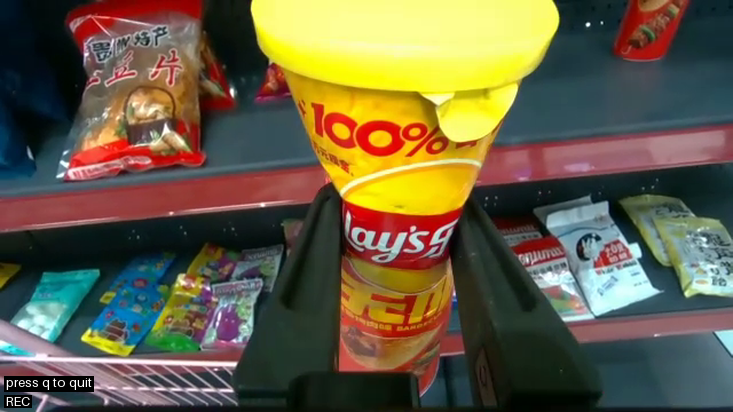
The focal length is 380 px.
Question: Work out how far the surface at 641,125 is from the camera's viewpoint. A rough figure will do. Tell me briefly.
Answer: Close to 398 millimetres.

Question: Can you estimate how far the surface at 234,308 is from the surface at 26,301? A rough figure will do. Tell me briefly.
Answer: The distance is about 571 millimetres.

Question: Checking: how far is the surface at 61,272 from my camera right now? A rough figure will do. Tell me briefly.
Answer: I'd estimate 911 millimetres.

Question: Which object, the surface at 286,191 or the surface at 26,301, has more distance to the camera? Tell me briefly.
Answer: Probably the surface at 26,301.

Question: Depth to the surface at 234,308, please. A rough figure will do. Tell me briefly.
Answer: It's 745 millimetres away.

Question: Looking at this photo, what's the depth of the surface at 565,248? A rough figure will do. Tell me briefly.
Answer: 750 millimetres from the camera.

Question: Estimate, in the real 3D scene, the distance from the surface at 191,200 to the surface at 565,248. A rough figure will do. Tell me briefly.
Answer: Looks like 690 millimetres.

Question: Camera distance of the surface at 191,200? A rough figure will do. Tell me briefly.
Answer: It's about 428 millimetres away.

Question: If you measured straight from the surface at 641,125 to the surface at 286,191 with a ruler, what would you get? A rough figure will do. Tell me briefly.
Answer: It's about 395 millimetres.

